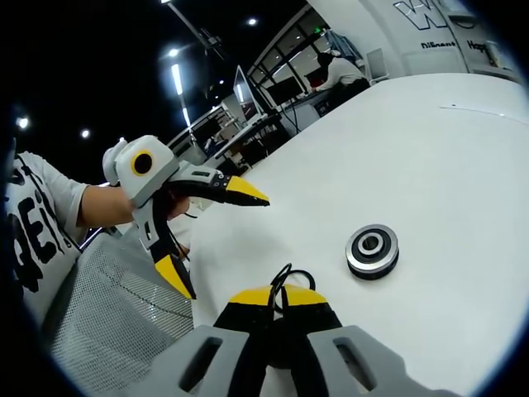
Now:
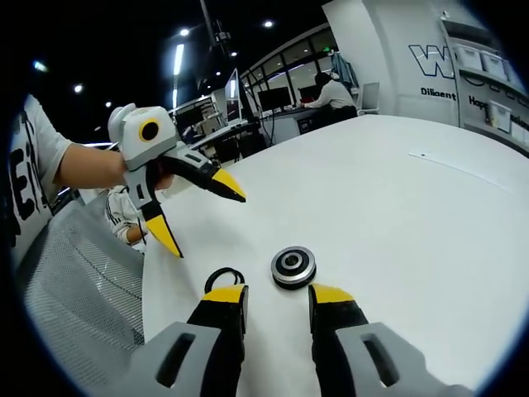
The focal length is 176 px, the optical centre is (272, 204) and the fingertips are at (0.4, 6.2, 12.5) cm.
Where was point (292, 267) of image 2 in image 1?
[372, 252]
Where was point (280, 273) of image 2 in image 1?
[359, 261]
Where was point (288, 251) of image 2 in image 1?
[363, 232]
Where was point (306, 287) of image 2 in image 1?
[390, 274]
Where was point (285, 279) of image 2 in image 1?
[366, 268]
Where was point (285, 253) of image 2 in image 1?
[360, 235]
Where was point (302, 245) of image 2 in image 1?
[375, 223]
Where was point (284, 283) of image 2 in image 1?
[365, 272]
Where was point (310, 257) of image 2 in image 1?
[391, 236]
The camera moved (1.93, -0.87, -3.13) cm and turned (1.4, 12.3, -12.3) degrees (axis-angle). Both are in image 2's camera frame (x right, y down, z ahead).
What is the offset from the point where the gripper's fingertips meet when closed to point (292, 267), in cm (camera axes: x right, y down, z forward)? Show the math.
Match in image 1: (372, 252)
Lens distortion: too large to triangulate
Depth ≈ 14.7 cm
Right of the camera ≈ 1.7 cm
Down from the camera ≈ 5.6 cm
Offset = (right, down, depth) − fingertips = (1.7, 5.6, 14.7) − (0.4, 6.2, 12.5) = (1.3, -0.6, 2.2) cm
If I closed now, would that point be between the fingertips? no
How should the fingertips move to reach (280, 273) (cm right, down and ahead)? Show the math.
Match in image 1: (359, 261)
Lens distortion: too large to triangulate
Depth ≈ 14.9 cm
Right of the camera ≈ 0.7 cm
Down from the camera ≈ 6.2 cm
Offset = (right, down, depth) − fingertips = (0.7, 6.2, 14.9) − (0.4, 6.2, 12.5) = (0.3, 0.0, 2.4) cm
If I closed now, would that point be between the fingertips? no
